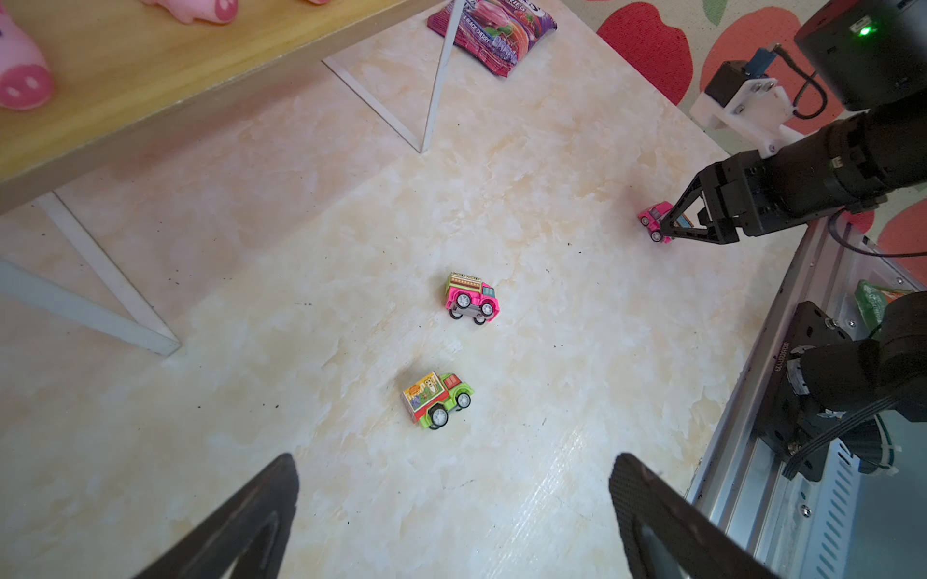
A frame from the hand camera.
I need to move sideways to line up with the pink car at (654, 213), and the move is 0.241 metres right.
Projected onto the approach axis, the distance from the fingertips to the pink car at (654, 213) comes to 0.315 metres.
